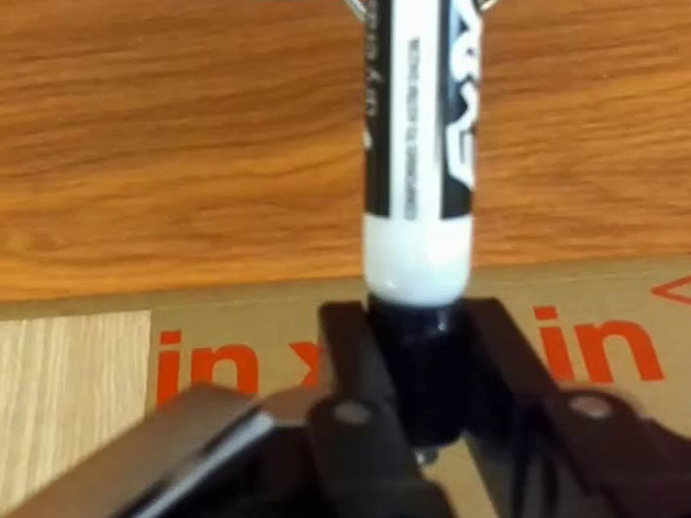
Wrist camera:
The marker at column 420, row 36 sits 14.8 cm from the camera.
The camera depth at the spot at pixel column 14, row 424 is 31.3 cm.
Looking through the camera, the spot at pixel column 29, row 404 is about 31.7 cm away.
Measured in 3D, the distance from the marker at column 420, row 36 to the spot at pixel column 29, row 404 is 22.0 cm.
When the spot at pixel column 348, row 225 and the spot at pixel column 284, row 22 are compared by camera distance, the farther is the spot at pixel column 348, row 225.
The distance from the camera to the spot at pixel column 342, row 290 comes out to 33.8 cm.
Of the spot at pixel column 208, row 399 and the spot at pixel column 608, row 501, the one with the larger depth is the spot at pixel column 208, row 399.
